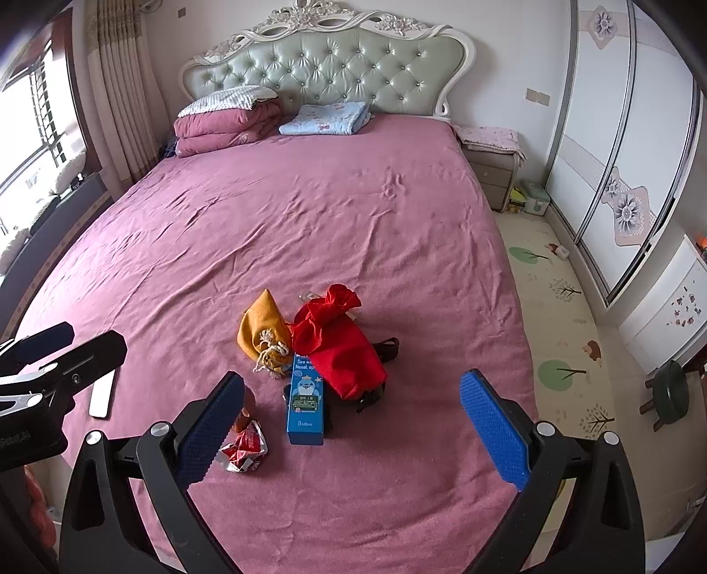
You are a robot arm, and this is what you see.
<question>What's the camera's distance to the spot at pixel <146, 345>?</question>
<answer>47.5 centimeters.</answer>
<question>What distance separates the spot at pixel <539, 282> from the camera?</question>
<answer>123.5 centimeters.</answer>
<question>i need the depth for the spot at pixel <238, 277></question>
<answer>60.0 centimeters.</answer>
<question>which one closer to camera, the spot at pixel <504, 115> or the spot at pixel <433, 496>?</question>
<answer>The spot at pixel <433, 496>.</answer>
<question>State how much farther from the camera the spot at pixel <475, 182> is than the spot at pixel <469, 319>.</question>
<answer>37.1 centimeters.</answer>
